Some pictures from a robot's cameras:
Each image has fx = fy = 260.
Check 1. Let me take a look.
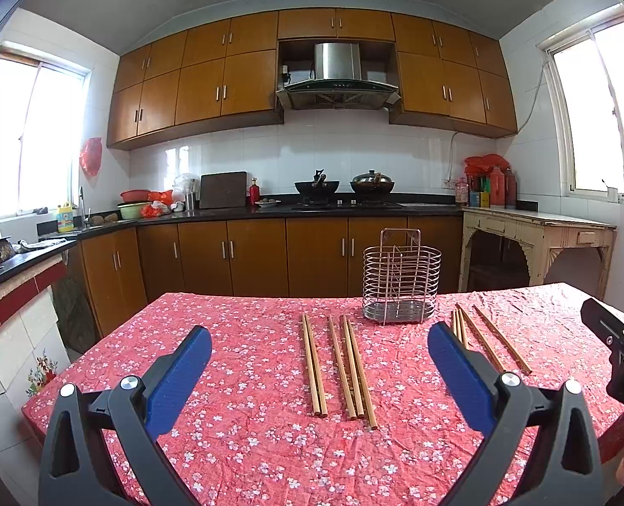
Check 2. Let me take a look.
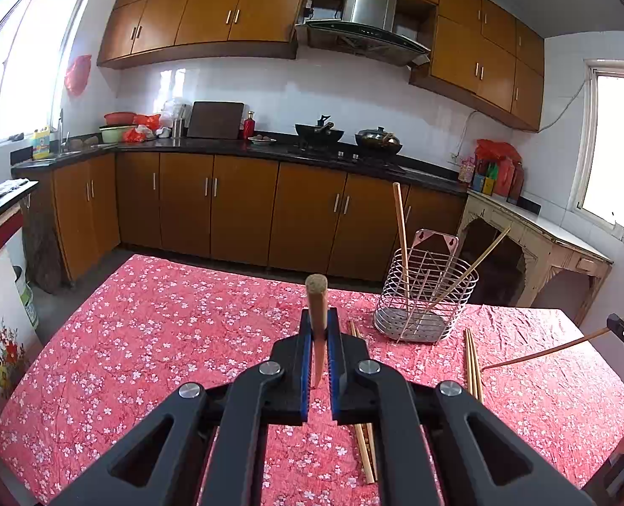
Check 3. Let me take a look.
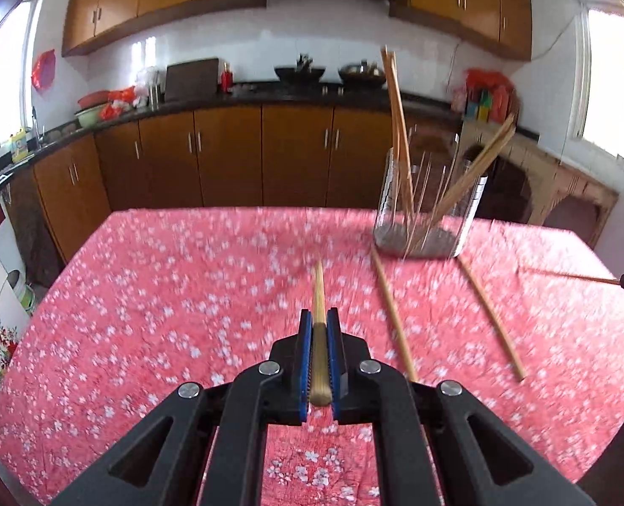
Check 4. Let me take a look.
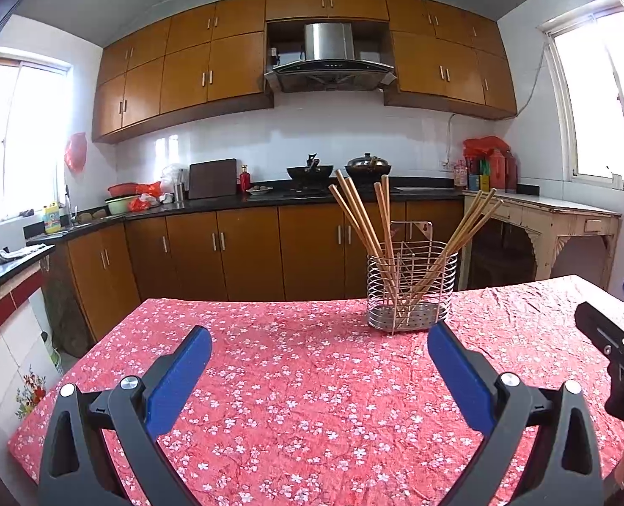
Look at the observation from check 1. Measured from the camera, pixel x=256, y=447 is 21 cm away.
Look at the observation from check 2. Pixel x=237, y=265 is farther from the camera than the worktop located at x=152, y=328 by 137 cm.
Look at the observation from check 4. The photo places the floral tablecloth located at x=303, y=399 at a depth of 28 cm.
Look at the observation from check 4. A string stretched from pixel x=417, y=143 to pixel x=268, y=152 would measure 123 cm.
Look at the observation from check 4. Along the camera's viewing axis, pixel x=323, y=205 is 149 cm out.
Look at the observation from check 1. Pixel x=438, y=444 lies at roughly 19 cm from the camera.
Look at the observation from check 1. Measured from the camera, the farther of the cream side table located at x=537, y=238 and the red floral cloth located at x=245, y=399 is the cream side table.
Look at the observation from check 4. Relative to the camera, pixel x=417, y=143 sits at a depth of 192 cm.
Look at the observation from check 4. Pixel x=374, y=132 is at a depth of 190 cm.
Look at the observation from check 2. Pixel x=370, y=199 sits 147 cm from the camera.
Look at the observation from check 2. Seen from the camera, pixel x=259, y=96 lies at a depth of 170 cm.
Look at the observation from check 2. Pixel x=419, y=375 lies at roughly 33 cm from the camera.
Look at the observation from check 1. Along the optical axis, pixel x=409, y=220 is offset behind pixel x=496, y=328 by 118 cm.
